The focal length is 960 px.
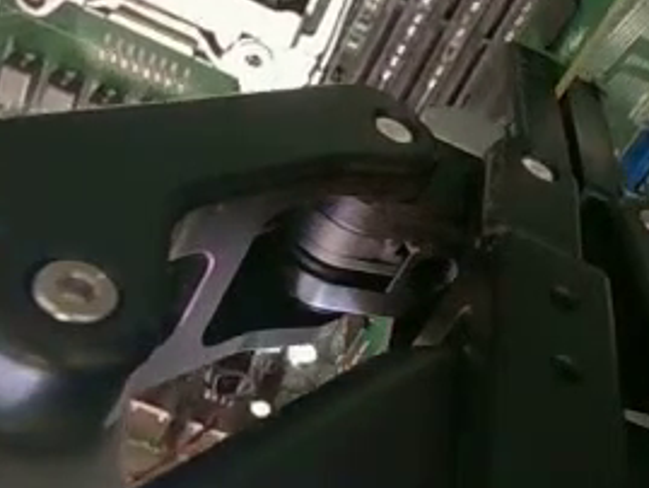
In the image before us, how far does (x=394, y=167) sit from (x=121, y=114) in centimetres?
3.5

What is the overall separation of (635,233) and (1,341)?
0.083 m

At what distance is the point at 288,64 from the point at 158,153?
12.9 cm

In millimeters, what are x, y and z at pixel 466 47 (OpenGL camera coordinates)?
(32, 44, -211)

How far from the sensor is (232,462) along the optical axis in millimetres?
74

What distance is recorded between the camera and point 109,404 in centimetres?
7.8

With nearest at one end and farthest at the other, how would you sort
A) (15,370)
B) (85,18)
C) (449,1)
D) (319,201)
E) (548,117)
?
(15,370) → (319,201) → (548,117) → (449,1) → (85,18)

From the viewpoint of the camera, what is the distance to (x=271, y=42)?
0.710 ft

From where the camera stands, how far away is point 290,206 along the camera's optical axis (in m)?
0.108

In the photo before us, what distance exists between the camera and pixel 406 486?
0.253 feet

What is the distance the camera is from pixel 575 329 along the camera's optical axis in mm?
91

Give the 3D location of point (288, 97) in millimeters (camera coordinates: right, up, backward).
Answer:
(-4, 17, -115)

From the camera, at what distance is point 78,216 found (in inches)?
3.35

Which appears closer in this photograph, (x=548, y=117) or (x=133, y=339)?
(x=133, y=339)

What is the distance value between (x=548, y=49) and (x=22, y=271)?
11.9 centimetres

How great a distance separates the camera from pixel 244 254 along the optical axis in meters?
0.108

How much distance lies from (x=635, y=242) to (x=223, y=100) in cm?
5.6

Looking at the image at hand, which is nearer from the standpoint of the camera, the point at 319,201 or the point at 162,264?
the point at 162,264

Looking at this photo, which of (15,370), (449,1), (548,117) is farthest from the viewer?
(449,1)

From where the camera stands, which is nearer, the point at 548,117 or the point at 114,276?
the point at 114,276

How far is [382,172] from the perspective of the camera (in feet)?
0.387

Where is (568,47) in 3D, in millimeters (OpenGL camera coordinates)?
(44, 35, -166)

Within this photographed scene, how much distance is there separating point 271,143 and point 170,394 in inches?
7.51
